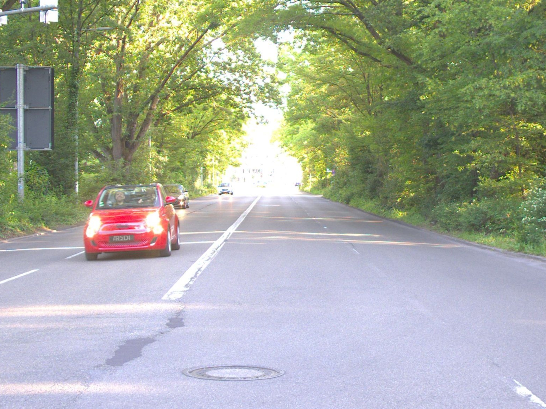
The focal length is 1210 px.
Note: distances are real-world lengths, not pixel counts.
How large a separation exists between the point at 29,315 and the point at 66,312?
44 centimetres

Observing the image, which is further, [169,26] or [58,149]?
[169,26]

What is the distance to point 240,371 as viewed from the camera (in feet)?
31.3

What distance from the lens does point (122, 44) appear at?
67261 millimetres

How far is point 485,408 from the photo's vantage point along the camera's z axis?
800 cm

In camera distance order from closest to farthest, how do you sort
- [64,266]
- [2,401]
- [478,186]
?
[2,401] → [64,266] → [478,186]

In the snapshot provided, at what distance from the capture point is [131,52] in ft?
224

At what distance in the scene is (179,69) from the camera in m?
68.5

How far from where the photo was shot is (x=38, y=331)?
12.4 m

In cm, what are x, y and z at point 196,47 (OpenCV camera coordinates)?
(-449, -911, 7049)

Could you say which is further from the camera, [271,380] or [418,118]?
[418,118]

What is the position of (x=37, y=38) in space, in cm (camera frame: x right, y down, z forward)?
(-984, -691, 5045)

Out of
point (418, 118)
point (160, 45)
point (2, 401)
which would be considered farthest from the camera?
point (160, 45)

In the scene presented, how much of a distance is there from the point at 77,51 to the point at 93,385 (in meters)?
50.3

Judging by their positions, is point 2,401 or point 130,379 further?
point 130,379

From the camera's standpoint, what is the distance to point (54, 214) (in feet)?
135

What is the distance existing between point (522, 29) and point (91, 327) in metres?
21.5

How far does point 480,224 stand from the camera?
32187 millimetres

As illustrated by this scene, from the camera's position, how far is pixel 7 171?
123 ft

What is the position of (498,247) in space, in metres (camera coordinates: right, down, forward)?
(5.35, 1.01, 28.59)

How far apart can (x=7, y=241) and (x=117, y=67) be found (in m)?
29.2

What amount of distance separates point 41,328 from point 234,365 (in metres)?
3.58

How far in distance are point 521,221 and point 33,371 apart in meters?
23.0
